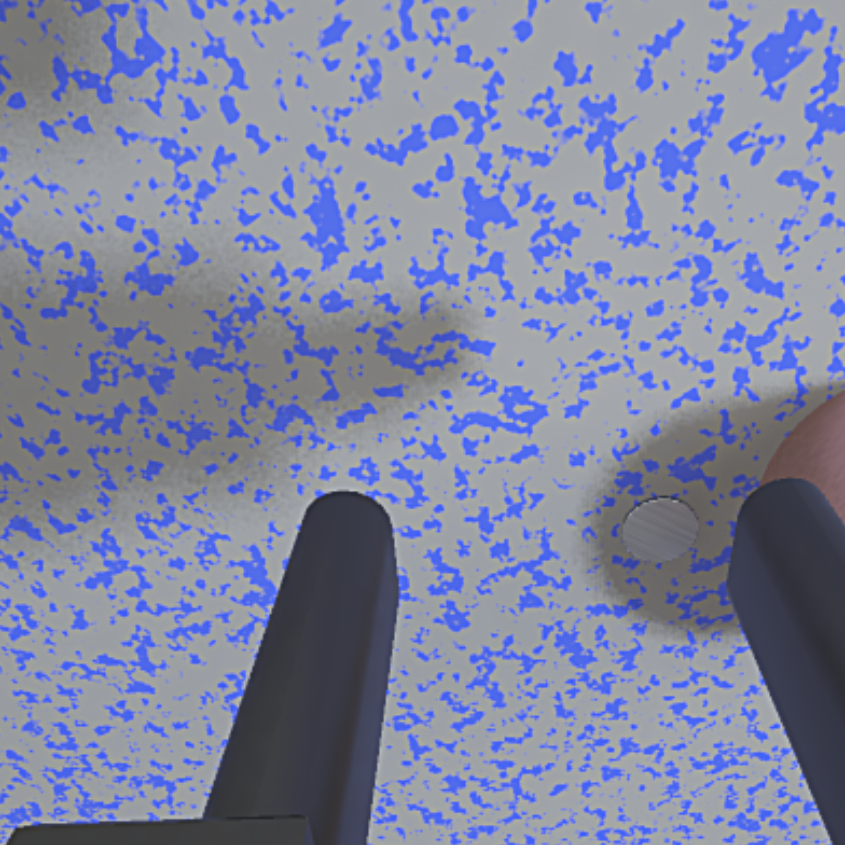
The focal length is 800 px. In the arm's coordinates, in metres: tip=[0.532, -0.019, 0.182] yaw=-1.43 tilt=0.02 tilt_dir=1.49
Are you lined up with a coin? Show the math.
Coin: at (660, 529)
Where the gripper would land: (534, 312)
Gap right in the picture ≈ 0.037 m
Gap up in the picture ≈ -0.066 m
Picture right, in the arm's axes = (cos(yaw), sin(yaw)) = (cos(-1.43), sin(-1.43)) = (0.140, -0.990)
Picture up, in the arm's axes = (-sin(yaw), cos(yaw)) = (0.990, 0.140)
Move = gap right * picture right + gap up * picture up = 0.037 * (0.140, -0.990) + (-0.066) * (0.990, 0.140) = (-0.060, -0.046) m
Target = tip + move = (0.532, -0.019) + (-0.060, -0.046) = (0.472, -0.065) m
Distance to move = sqrt((-0.060)^2 + (-0.046)^2) = 0.076 m
Lined up (within 0.02 m)? 0.076 >= 0.02, so no
